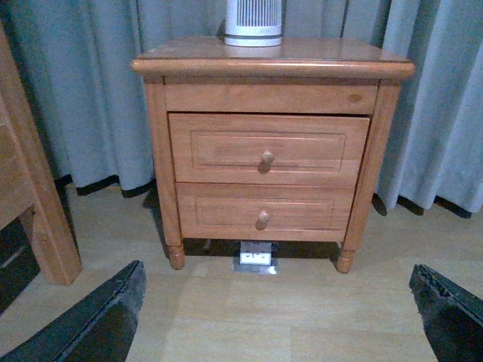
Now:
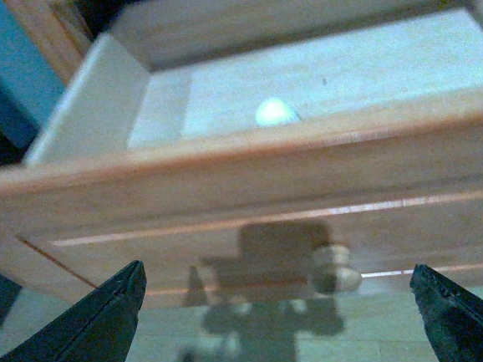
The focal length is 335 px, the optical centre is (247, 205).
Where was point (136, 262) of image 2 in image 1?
on the gripper
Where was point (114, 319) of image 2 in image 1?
on the gripper
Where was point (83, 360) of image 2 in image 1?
on the gripper
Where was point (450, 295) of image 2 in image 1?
on the gripper
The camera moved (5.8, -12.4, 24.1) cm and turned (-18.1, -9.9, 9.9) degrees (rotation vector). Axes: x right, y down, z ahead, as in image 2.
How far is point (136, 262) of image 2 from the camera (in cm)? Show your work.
In image 1: it moves with the camera, so can't triangulate
Depth by eye ≈ 9.6 cm
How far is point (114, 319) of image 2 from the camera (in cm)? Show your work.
In image 1: it moves with the camera, so can't triangulate
Depth by eye ≈ 8.2 cm
